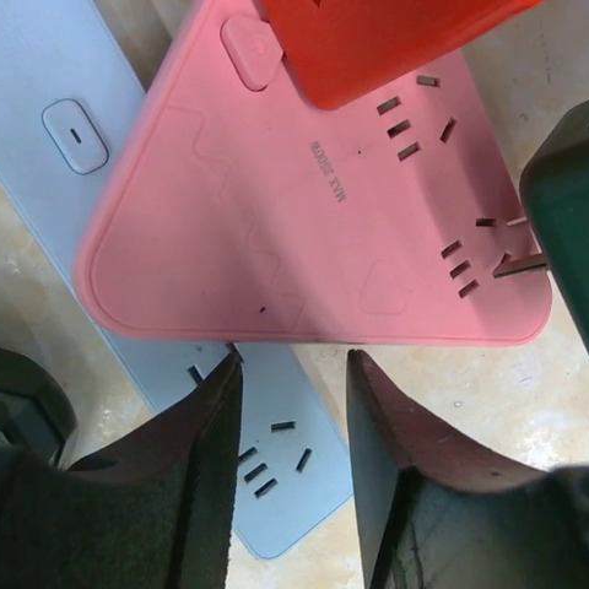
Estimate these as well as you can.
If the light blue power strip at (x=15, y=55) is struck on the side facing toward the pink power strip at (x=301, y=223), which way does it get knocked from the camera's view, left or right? left
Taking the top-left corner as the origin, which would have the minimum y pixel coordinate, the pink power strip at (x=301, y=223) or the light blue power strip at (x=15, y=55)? the light blue power strip
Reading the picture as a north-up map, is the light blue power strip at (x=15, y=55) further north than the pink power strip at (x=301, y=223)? yes
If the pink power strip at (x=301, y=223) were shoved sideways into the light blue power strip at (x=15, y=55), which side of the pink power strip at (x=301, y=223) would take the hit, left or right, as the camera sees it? left
